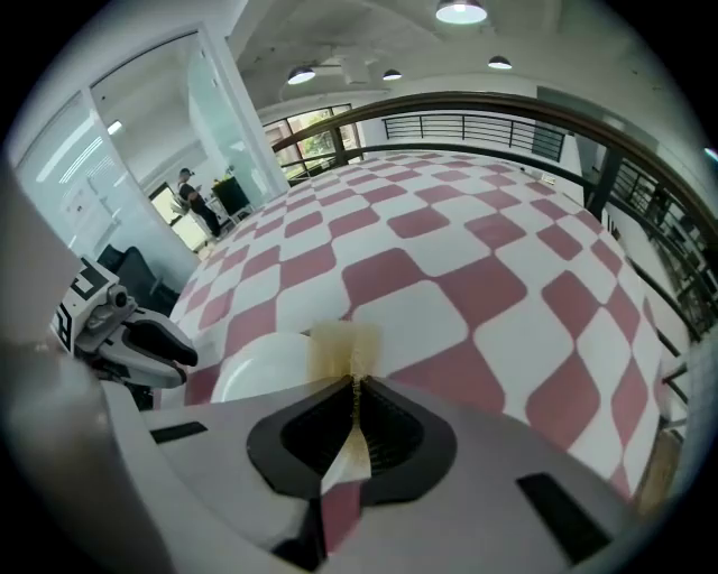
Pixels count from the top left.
What's the distance from my viewpoint to the point at (268, 324)? Use millimeters. Leave out the unit.
Answer: 182
How far back from the lens is the point at (487, 258)? Use millimeters. Leave out the unit.
Answer: 165
Kindly provide the distance between the point at (237, 165) and the plate located at (264, 364). Use millimeters. Leave out the unit.
Answer: 2114
I need to know: is the point at (340, 318) over 200 mm from the camera?
Answer: No.
Depth of the point at (245, 327) from the viewer? Use millimeters. Leave out the unit.
Answer: 188
Is the plate located at (264, 364) nearer than 60 mm to the camera or not?
Answer: No.
By how much does the camera's distance to the point at (237, 165) exceed its distance to the point at (417, 385)? Use millimeters. Leave out the unit.
Answer: 1161
